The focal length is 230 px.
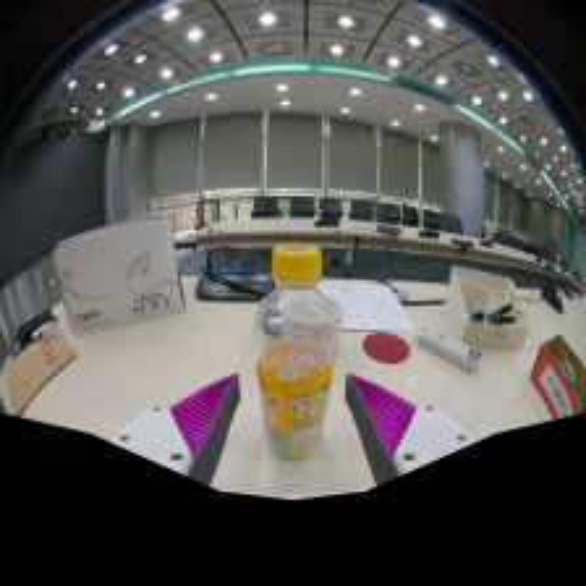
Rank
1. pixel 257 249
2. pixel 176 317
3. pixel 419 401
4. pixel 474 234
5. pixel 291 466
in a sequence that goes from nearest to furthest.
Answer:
pixel 291 466 → pixel 419 401 → pixel 176 317 → pixel 257 249 → pixel 474 234

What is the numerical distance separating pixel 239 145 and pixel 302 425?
5203mm

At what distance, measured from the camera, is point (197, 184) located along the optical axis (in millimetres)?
4253

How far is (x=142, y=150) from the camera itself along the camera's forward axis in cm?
329.7

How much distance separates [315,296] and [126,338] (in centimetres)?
43.9

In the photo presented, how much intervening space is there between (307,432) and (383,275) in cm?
198.5

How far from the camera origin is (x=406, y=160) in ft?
15.200

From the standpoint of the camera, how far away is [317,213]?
15.740ft

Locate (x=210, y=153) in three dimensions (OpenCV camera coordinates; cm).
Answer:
(-178.0, -299.4, 401.4)

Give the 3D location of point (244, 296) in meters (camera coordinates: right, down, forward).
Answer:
(-0.117, 0.011, 0.539)

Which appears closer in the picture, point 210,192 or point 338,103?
point 338,103

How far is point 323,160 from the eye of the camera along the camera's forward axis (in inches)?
176.13

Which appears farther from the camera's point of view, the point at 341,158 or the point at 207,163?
the point at 341,158

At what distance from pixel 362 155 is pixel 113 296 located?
560.8 centimetres

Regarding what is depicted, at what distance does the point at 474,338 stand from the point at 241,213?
488.2cm

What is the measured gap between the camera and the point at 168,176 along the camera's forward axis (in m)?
4.033

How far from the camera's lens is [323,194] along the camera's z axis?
4811 mm

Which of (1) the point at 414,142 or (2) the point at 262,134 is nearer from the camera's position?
(2) the point at 262,134

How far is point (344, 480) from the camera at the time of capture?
0.548ft

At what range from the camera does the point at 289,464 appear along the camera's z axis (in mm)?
189

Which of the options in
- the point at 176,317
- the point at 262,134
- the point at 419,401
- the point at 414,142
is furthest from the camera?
the point at 414,142

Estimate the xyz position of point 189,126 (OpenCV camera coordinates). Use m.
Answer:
(-2.293, -3.656, 3.630)

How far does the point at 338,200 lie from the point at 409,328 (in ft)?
16.022
